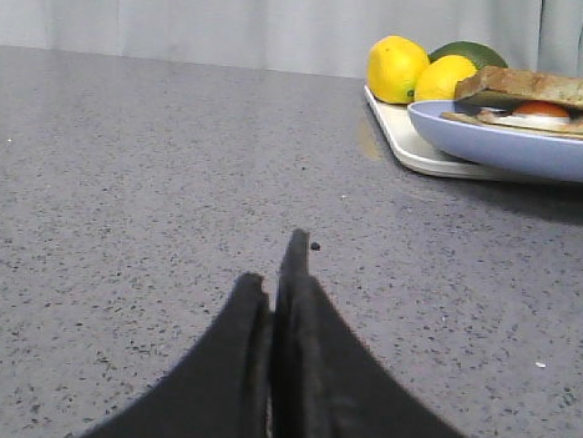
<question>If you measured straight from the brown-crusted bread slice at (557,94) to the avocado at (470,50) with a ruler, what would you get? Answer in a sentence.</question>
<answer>They're about 0.200 metres apart.</answer>
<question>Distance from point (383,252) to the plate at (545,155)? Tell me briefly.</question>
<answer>Around 0.130 metres.</answer>
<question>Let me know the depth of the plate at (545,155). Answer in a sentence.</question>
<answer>The camera is 0.388 metres from the plate at (545,155).</answer>
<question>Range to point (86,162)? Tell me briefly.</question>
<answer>Depth: 0.433 metres.</answer>
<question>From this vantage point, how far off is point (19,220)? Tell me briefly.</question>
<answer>Somewhere near 0.346 metres.</answer>
